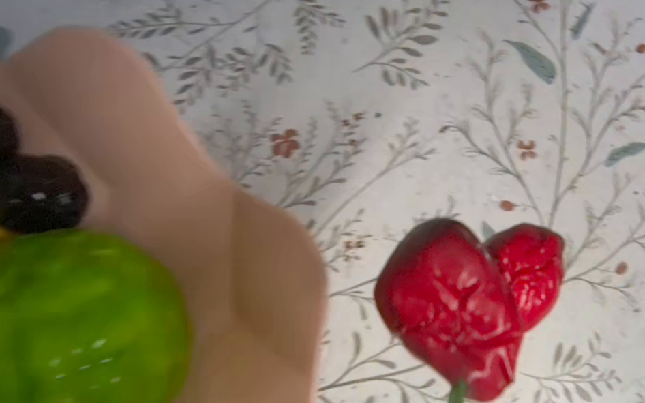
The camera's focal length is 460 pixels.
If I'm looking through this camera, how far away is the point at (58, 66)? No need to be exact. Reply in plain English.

It's 188mm away.

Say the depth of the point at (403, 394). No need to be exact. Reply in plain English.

Close to 206mm.

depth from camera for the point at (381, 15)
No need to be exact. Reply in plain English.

About 261mm.

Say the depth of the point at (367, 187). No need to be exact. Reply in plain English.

Depth: 234mm.

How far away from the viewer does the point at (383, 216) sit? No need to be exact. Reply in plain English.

Roughly 230mm from the viewpoint.

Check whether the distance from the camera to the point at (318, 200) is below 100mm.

No

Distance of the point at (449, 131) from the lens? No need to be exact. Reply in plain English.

Around 242mm.

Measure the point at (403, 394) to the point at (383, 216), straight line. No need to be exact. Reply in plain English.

Around 81mm, point to point.

